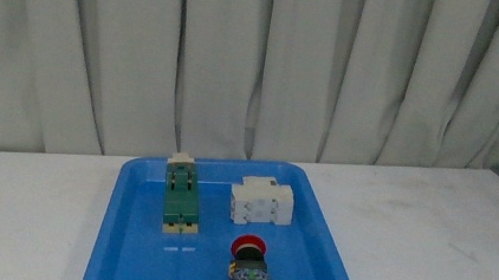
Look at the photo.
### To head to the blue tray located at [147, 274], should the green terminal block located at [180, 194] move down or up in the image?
down

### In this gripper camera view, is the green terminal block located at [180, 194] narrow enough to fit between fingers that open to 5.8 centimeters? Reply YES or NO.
YES

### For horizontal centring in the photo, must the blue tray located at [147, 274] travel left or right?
right

